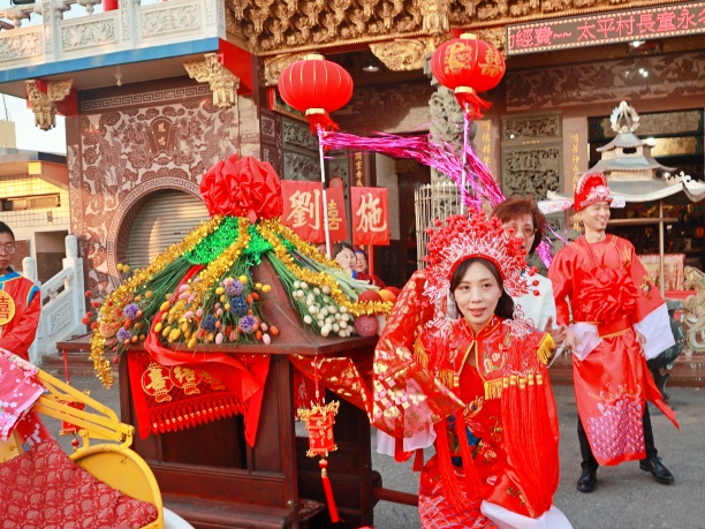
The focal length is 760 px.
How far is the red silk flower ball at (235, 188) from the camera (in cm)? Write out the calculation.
Endpoints: (199, 188), (281, 188)
True span ≈ 33.5 cm
Span in the image = 281 - 199 = 82 px
Distance from the camera = focal length × true span / span in the image = 760 × 33.5 / 82 = 310.5 cm
